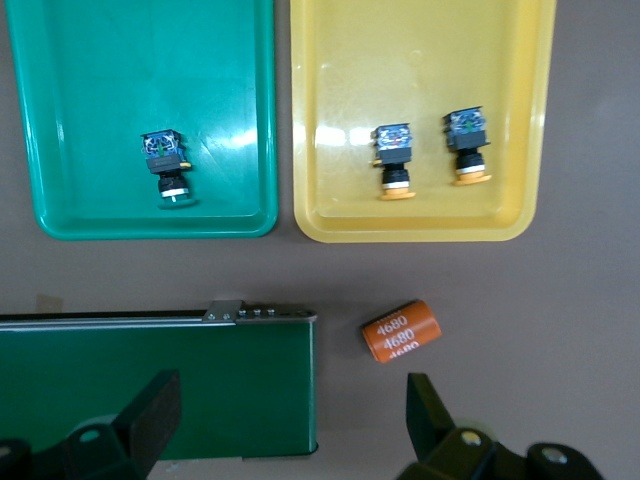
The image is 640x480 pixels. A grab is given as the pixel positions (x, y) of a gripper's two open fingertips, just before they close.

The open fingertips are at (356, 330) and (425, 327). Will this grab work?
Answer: No

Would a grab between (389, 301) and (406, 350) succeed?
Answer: Yes

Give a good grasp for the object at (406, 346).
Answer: [[392, 293], [411, 353]]

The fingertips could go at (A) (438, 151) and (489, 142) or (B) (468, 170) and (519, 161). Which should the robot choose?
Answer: A

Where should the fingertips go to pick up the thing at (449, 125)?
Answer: [[436, 149], [490, 143]]

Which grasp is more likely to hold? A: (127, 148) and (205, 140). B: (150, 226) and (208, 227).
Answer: A

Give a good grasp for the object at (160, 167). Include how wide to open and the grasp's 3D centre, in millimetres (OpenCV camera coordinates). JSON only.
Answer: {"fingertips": [[147, 174], [203, 164]], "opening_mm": 60, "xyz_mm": [-159, -78, 416]}

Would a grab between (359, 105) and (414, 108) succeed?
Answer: No

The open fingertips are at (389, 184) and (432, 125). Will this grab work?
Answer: No

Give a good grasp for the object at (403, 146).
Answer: [[362, 164], [415, 160]]

